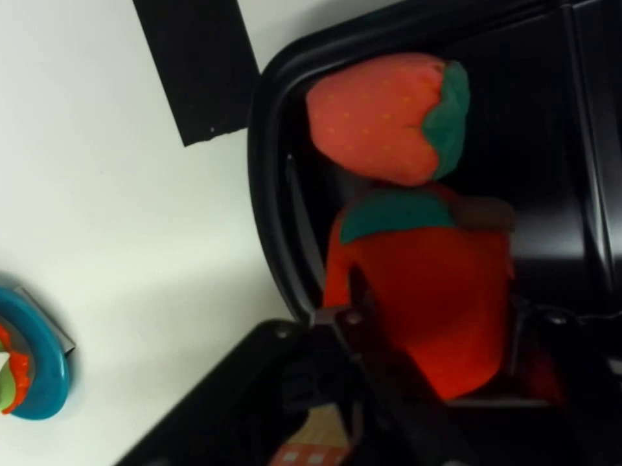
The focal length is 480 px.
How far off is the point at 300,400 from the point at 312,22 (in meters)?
0.15

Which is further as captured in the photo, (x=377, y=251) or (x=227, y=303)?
(x=227, y=303)

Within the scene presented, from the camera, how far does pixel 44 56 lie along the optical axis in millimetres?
248

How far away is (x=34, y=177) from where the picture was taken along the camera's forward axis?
275mm

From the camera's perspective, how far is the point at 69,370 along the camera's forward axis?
317mm

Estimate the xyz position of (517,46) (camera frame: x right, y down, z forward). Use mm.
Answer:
(77, -69, 173)

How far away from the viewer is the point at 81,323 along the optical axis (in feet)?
0.99

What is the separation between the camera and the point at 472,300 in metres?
0.14

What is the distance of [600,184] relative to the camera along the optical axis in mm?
176

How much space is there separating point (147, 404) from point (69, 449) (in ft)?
0.30

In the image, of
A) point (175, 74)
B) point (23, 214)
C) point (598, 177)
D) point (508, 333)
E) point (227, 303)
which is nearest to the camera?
point (508, 333)

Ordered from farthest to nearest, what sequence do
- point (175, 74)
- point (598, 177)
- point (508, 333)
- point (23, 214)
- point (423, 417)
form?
point (23, 214)
point (175, 74)
point (598, 177)
point (508, 333)
point (423, 417)

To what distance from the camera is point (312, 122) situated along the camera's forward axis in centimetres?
16.8

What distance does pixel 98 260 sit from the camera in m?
0.28

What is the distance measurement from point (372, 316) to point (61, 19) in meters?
0.22

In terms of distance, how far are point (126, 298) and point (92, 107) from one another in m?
0.11

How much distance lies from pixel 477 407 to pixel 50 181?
0.852 ft

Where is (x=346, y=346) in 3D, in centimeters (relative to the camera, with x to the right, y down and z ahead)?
(0.9, 2.8, 11.4)

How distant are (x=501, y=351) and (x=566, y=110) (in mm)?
97

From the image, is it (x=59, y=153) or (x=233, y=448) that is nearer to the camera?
(x=233, y=448)

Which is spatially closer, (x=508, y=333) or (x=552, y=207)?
(x=508, y=333)

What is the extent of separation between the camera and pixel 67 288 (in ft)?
0.97

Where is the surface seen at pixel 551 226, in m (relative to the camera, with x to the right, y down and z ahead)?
(0.097, -0.003, 0.186)
